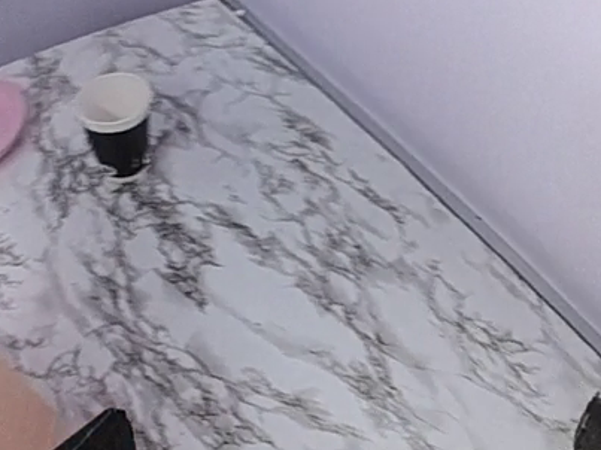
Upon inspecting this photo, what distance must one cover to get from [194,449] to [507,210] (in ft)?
1.50

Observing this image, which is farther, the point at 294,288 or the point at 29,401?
the point at 294,288

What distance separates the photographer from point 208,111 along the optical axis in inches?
26.74

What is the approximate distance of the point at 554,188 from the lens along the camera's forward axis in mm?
536

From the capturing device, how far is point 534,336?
0.52 meters

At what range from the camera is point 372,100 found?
0.73 meters

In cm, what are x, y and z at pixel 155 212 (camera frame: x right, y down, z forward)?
(-16.5, -1.3, 57.2)

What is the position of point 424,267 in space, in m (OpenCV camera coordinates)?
(0.137, 0.048, 0.563)

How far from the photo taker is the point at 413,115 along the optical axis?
0.69 m

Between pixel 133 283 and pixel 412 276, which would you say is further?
pixel 412 276

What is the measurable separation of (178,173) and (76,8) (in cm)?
42.0

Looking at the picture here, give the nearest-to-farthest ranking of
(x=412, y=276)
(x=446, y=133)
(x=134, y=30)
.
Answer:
(x=412, y=276) → (x=446, y=133) → (x=134, y=30)

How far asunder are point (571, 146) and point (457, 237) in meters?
0.17

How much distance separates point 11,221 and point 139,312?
202mm

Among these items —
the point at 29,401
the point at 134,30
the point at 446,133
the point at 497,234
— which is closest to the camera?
the point at 29,401

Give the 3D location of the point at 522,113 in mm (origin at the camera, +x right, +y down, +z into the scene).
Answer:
(250, -123, 533)

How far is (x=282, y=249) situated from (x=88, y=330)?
0.22m

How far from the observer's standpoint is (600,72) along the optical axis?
0.43m

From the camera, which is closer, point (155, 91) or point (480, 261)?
point (480, 261)

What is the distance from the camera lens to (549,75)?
1.576ft

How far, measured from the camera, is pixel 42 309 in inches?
19.09

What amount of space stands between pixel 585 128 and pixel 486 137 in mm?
142

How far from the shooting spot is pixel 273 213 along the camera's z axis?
588 millimetres
